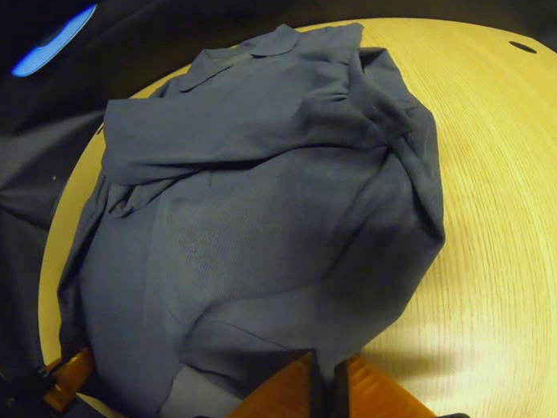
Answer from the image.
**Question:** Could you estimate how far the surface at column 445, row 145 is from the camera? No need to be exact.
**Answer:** 17 cm

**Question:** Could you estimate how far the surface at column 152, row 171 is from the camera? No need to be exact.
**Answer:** 23 cm

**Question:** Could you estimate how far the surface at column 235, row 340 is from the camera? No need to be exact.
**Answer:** 14 cm

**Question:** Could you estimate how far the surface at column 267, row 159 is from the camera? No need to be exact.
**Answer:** 19 cm

